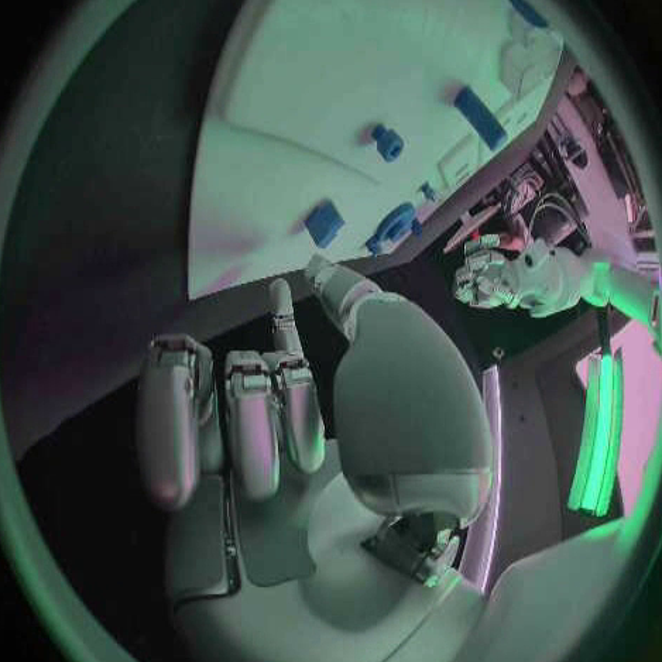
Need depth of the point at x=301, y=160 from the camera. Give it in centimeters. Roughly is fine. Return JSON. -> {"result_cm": 9}
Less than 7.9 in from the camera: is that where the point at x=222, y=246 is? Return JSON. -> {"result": true}
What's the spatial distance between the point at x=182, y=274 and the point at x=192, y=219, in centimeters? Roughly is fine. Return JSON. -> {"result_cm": 5}
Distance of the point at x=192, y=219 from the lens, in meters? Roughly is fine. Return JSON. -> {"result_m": 0.08}
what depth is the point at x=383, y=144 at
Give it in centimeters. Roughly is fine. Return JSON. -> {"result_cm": 8}
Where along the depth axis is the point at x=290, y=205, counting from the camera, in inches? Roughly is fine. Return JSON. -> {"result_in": 5}
